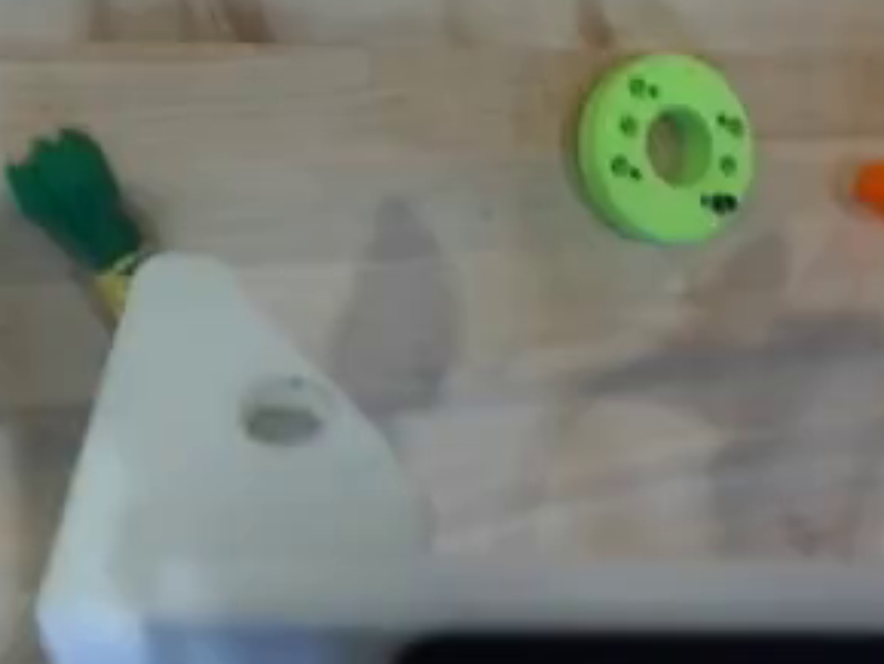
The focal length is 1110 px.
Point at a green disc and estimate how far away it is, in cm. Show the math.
Position in the image: (665, 151)
Edge pixels: (665, 56), (665, 243)
Size in pixels = 243 - 56 = 187 px
Actual size ~ 8.8 cm
Distance = focal length * actual size / size in pixels = 1110 * 8.8 / 187 = 52.2 cm
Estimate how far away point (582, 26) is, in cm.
54.2
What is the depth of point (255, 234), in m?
0.45
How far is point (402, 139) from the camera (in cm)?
49.0
